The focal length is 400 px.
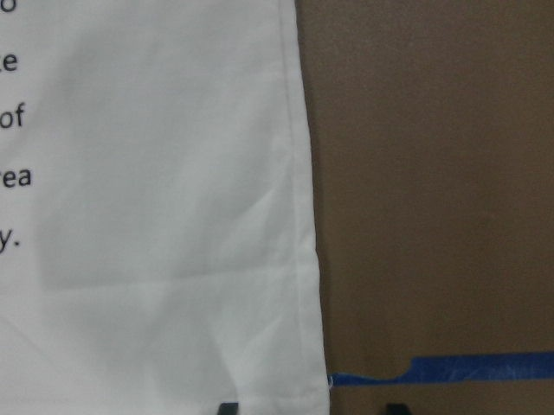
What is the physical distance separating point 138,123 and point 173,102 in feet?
0.05

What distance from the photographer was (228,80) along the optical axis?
0.15 meters

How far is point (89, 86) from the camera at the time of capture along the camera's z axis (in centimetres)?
15.1

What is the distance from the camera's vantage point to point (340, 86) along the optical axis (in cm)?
15.0

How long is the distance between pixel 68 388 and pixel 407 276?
0.14m

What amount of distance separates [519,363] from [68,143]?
0.618 ft

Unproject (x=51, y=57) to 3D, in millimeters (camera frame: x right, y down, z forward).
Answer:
(-86, -57, 152)

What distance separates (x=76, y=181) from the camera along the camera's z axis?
0.15m

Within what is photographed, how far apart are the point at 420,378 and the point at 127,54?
0.16m

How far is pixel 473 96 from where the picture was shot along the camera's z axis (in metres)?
0.15

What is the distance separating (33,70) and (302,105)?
0.10 meters

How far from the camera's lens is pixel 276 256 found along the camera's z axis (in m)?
0.15

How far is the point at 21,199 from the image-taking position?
15.2cm

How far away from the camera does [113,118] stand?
151mm

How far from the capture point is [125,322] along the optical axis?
0.496 ft

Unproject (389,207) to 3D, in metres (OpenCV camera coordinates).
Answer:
(0.042, 0.001, 0.150)

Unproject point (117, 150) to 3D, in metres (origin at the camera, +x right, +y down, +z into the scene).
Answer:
(-0.061, -0.021, 0.151)

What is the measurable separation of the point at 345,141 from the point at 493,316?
86 mm
